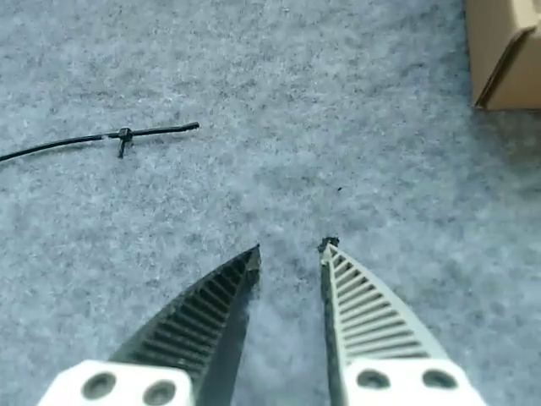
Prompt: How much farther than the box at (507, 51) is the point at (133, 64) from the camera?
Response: approx. 0.072 m

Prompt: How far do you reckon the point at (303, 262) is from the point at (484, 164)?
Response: approx. 0.074 m

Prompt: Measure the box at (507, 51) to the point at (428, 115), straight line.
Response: approx. 0.037 m

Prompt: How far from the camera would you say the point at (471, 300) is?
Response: approx. 0.126 m

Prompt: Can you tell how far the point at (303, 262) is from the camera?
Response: approx. 0.141 m

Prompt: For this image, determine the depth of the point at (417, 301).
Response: approx. 0.129 m

